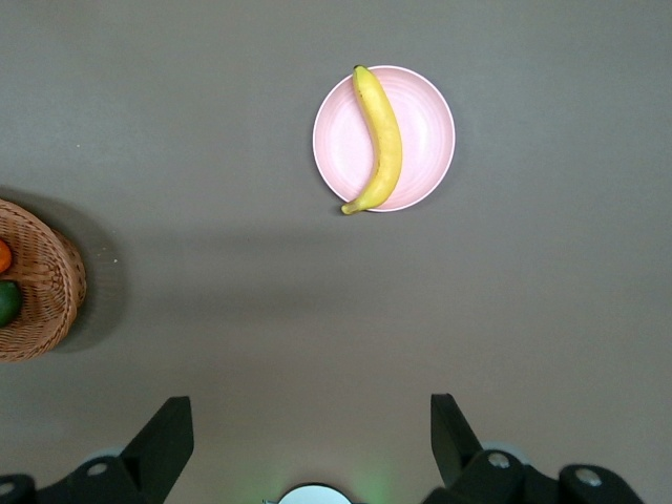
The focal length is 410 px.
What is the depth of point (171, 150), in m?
0.60
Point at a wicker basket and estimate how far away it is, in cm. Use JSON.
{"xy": [47, 268], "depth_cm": 59.8}
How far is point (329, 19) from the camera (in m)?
0.56
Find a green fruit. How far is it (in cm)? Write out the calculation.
Position in the image: (11, 294)
Opposite edges: (11, 281), (11, 321)
Apparent size = 321 - 281 = 40 px
Physical size ~ 5.8 cm
Depth = focal length * physical size / apparent size = 410 * 5.8 / 40 = 59.5 cm
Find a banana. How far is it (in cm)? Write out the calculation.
Position in the image: (372, 99)
Opposite edges: (369, 208), (380, 84)
Apparent size = sqrt((380 - 369)**2 + (208 - 84)**2) = 124 px
Physical size ~ 16.2 cm
Depth = focal length * physical size / apparent size = 410 * 16.2 / 124 = 53.6 cm
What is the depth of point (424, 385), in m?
0.66
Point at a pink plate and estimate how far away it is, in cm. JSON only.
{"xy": [341, 141], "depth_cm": 58.2}
